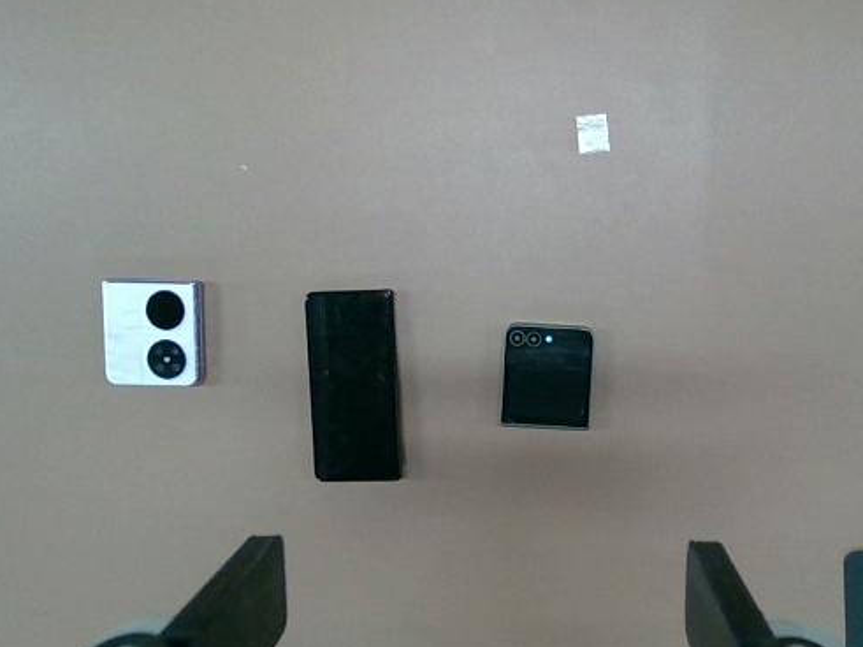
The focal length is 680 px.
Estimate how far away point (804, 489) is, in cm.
56.7
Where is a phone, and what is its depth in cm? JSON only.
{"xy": [352, 324], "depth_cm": 54.6}
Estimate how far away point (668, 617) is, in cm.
57.9
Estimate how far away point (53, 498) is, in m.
0.575
